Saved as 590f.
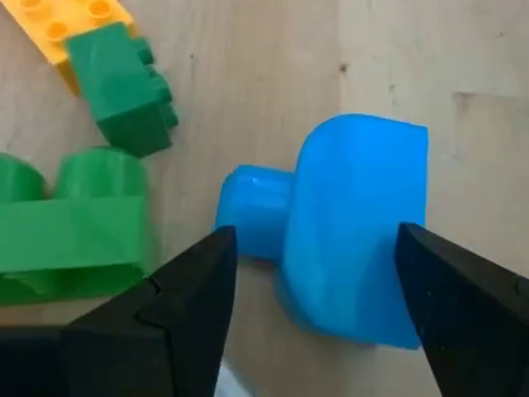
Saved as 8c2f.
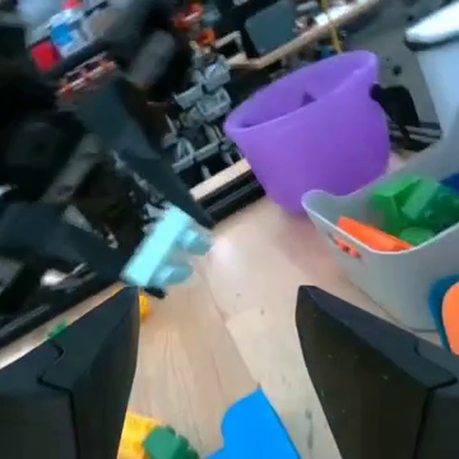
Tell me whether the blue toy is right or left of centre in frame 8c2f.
left

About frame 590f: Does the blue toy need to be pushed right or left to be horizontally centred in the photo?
left

